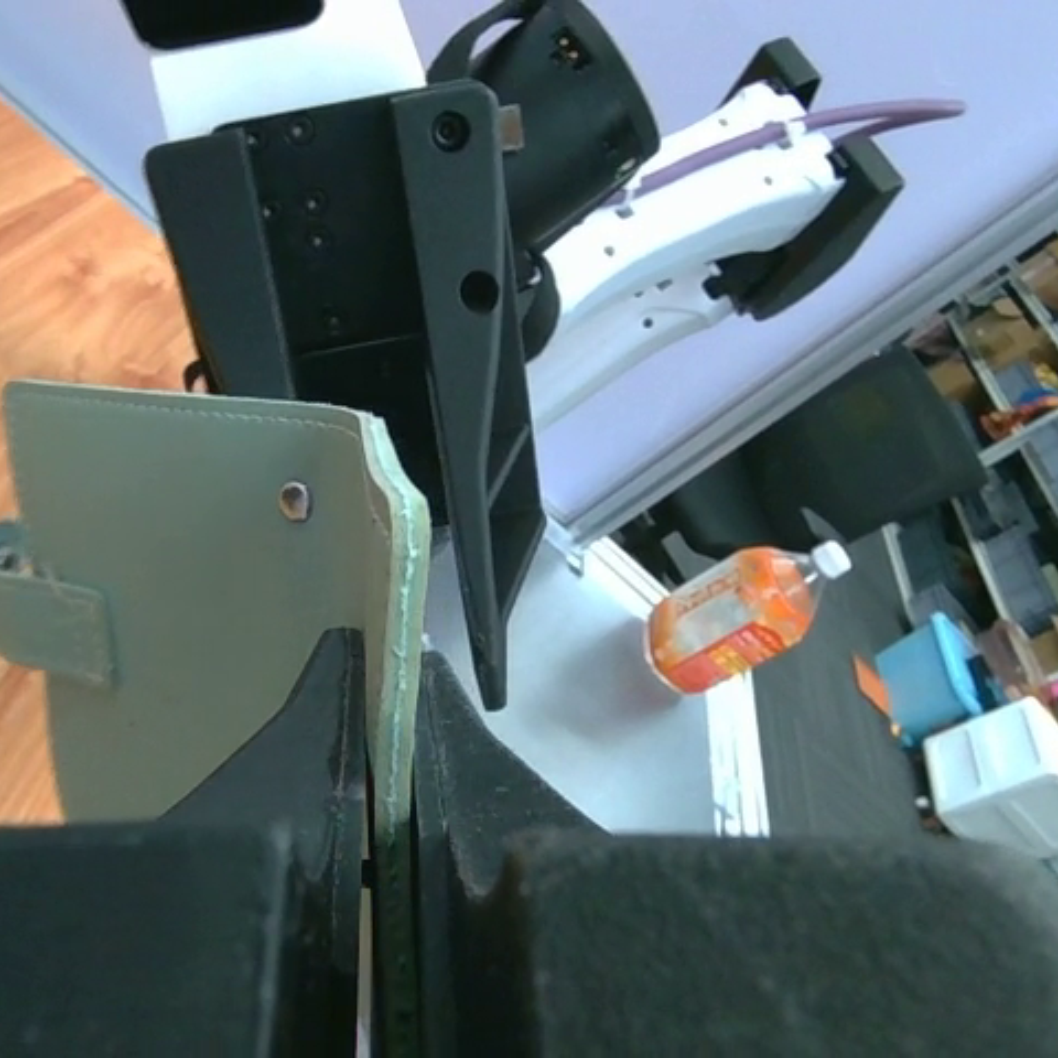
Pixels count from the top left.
**Question:** is the orange bottle thinner than 8 inches across
(yes/no)
**Answer:** Yes.

**Question:** Determine the length of the orange bottle. Reply in plain English.
**Answer:** I'd guess 8.1 inches.

**Question:** How far does the orange bottle lie from the point of view of this shot? Reply in plain English.
**Answer:** 34.6 inches.

